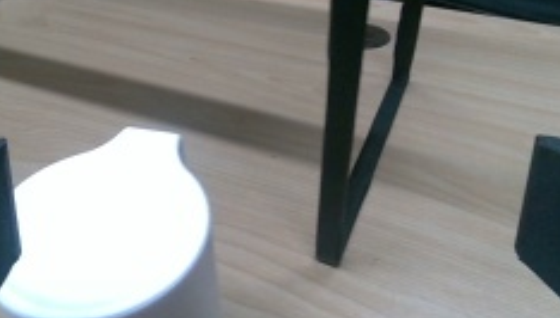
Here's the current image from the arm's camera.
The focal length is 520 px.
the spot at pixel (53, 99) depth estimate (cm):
37
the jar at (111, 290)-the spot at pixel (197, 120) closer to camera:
jar at (111, 290)
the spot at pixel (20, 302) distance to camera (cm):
10
